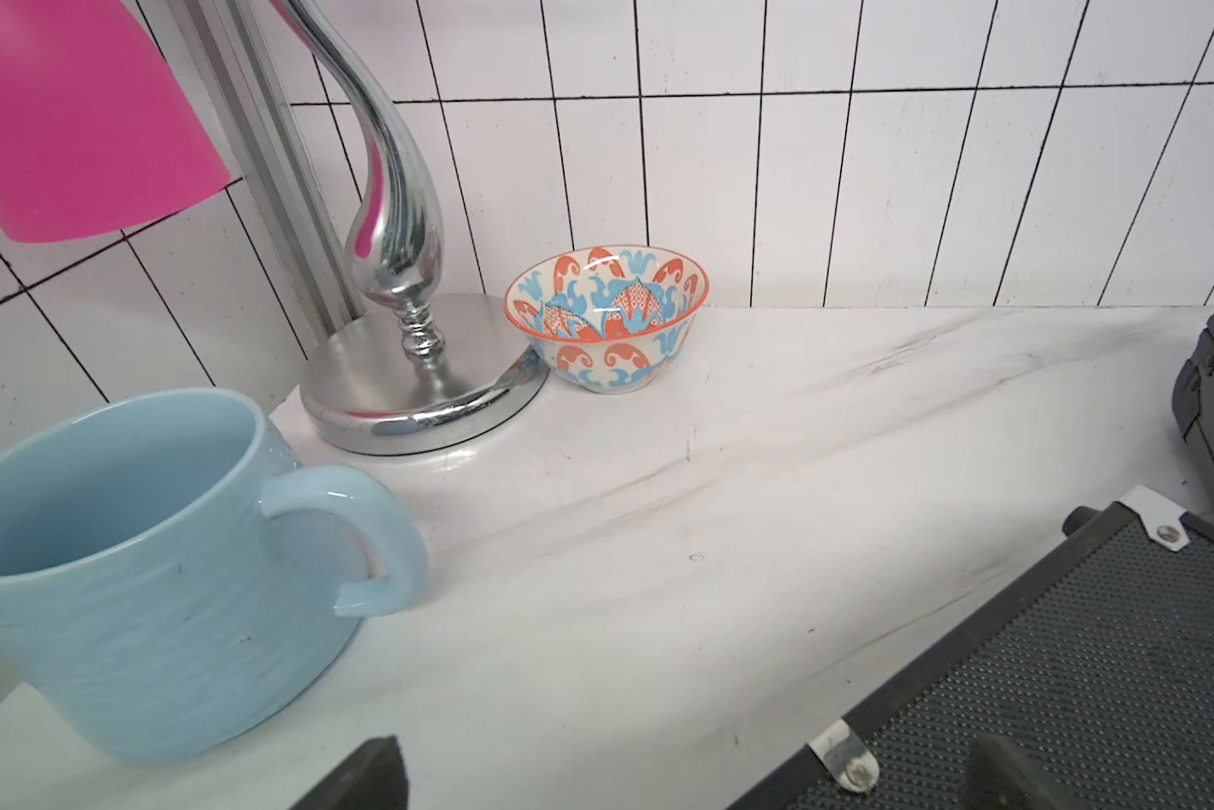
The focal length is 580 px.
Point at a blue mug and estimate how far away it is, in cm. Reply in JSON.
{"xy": [146, 553], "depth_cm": 16.3}
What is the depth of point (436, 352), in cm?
35.1
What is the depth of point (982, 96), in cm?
37.1
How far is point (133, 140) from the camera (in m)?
0.229
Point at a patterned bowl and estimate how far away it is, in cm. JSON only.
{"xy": [602, 307], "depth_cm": 39.0}
